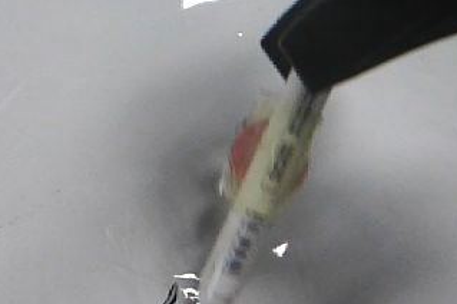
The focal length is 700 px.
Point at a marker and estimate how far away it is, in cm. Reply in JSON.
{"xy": [280, 161], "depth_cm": 22.6}
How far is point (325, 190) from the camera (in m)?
0.329
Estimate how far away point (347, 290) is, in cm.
31.3
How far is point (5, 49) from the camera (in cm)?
24.7
